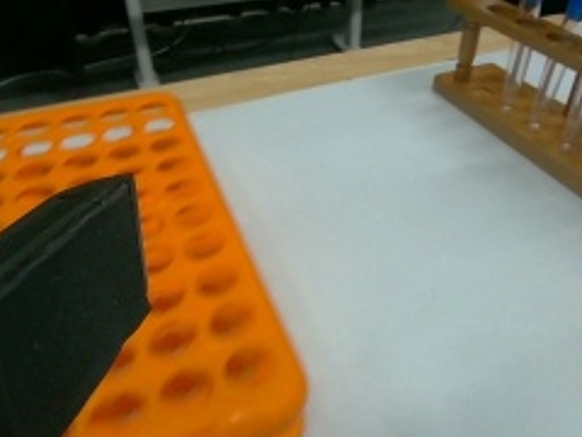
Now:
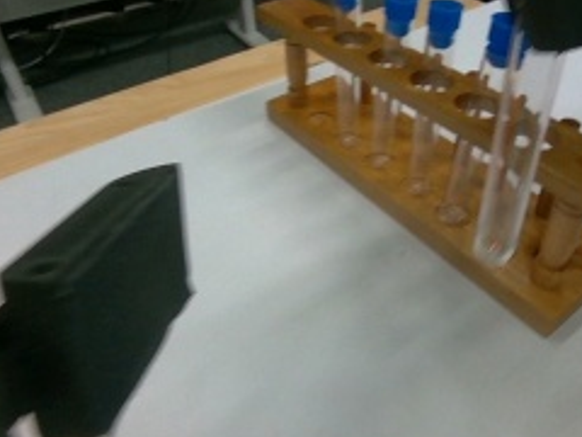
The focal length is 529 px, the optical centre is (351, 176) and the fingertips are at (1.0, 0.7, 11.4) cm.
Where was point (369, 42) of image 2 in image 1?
[544, 28]
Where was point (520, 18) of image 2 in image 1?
out of view
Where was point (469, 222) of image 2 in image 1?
out of view
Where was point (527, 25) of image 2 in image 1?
out of view
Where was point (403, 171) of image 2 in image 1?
[555, 135]
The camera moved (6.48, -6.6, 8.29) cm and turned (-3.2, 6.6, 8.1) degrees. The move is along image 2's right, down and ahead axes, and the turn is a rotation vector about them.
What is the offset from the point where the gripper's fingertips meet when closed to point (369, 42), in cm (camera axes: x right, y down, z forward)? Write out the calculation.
Match in image 1: (544, 28)
Lens distortion: small
Without the rotation = (544, 28) rotated by (3.2, -6.6, -8.1) degrees = (456, -20)
Shift in x = 456 - 369 = 87 px
Pixels from centre = 456 - 351 = 105 px
Depth = (focal length × move right - pixels from centre × move ahead) / shift = (529 × 6.48 - 105 × 8.29) / 87 = (3427.92 - 870.45) / 87 = 2557.47 / 87 = 29.4 cm
Right of the camera = (x - centre x) × depth / focal length = (369 - 351) × 29.4 / 529 = 1.0 cm
Down from the camera = (y - centre y) × depth / focal length = (42 - 176) × 29.4 / 529 = -7.4 cm
Offset = (right, down, depth) - fingertips = (1.0, -7.4, 29.4) - (1.0, 0.7, 11.4) = (0.0, -8.1, 18.0) cm
Between the fingers? no
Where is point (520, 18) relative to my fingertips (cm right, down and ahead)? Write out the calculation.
Match in image 1: out of view, so can't triangulate
Depth ≈ 12.4 cm
Right of the camera = (x - centre x) × depth / focal length = (520 - 351) × 12.4 / 529 = 4.0 cm
Down from the camera = (y - centre y) × depth / focal length = (18 - 176) × 12.4 / 529 = -3.7 cm
Offset = (right, down, depth) - fingertips = (4.0, -3.7, 12.4) - (1.0, 0.7, 11.4) = (3.0, -4.4, 1.0) cm
Between the fingers? no
